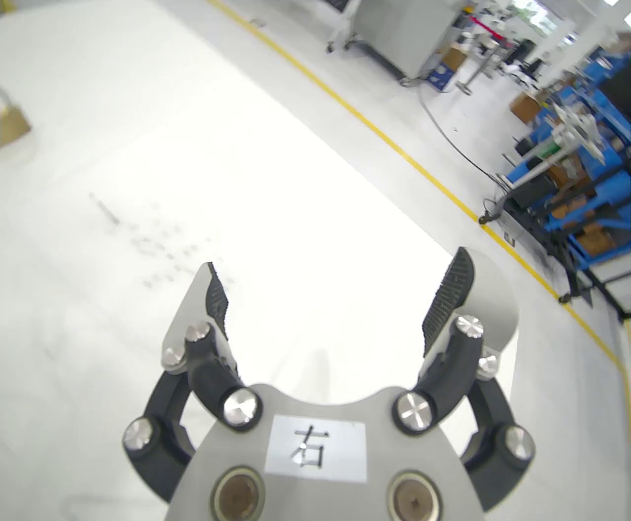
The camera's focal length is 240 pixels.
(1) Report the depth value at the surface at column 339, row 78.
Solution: 2075 mm
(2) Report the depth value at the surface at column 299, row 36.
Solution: 2183 mm
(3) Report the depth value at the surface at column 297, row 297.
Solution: 276 mm
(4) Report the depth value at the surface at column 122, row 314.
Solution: 204 mm
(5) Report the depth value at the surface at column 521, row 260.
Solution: 1836 mm
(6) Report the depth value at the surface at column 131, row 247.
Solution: 231 mm
